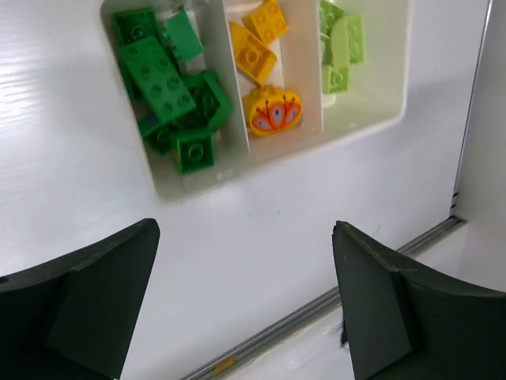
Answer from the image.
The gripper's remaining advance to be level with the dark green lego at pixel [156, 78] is 13.6 cm.
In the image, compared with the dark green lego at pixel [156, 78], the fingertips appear lower.
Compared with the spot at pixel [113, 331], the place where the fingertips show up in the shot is higher.
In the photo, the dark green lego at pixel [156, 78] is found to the left of the gripper.
